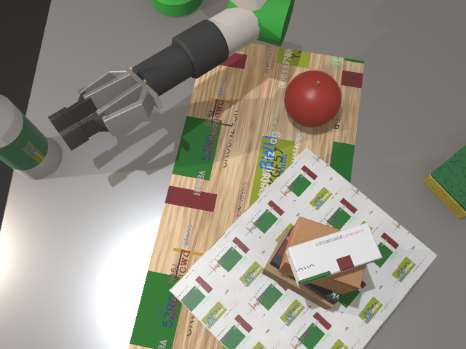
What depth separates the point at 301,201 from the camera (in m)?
0.540

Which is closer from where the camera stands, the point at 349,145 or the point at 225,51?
the point at 225,51

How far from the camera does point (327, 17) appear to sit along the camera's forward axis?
71.8cm

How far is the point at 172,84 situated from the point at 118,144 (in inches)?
6.44

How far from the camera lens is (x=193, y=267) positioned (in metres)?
0.515

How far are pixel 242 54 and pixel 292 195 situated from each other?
264mm

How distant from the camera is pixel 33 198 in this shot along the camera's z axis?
62.7 cm

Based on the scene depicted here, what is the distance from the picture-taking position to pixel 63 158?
646 mm

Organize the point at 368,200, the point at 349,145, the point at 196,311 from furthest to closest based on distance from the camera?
the point at 349,145
the point at 368,200
the point at 196,311

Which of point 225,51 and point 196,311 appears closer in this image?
point 196,311

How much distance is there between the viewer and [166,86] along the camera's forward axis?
0.527m

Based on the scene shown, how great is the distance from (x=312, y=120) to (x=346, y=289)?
0.878 ft

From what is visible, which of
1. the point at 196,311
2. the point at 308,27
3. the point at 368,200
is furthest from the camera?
the point at 308,27

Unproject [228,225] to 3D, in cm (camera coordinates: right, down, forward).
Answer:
(-0.6, 6.8, 61.0)

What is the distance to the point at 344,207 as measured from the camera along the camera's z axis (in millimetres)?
536

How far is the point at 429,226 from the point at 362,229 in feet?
0.941

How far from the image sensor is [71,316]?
57.6 cm

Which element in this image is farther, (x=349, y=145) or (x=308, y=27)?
(x=308, y=27)

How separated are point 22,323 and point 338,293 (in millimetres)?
397

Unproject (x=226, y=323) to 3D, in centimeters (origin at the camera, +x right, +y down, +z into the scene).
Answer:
(-0.8, 16.3, 49.6)

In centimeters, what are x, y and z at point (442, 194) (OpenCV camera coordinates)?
(27.8, 2.7, 60.6)

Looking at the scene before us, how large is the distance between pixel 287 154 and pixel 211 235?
156 millimetres

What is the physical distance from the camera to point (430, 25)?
712 mm
